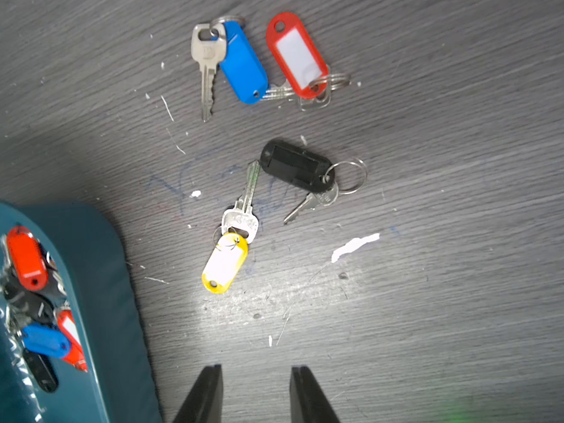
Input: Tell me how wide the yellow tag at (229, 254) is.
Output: 0.9 inches
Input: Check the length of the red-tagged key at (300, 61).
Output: 1.9 inches
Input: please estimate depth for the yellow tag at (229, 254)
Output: 7.9 inches
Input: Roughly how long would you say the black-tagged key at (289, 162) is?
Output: 1.9 inches
